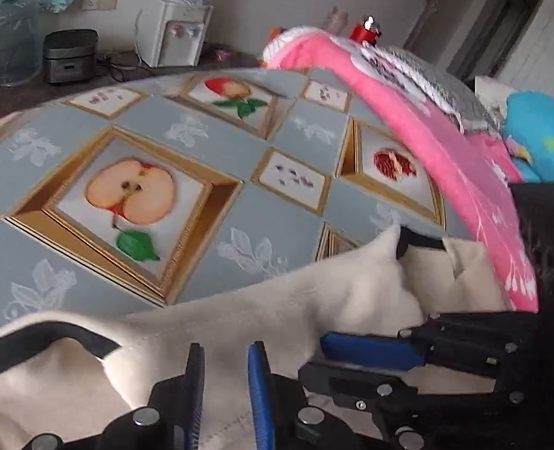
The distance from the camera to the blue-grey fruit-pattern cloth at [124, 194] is 8.5 inches.
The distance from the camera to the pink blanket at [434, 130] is 19.4 inches.
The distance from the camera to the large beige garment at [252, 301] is 6.6 inches.
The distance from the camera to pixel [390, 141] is 15.8 inches.
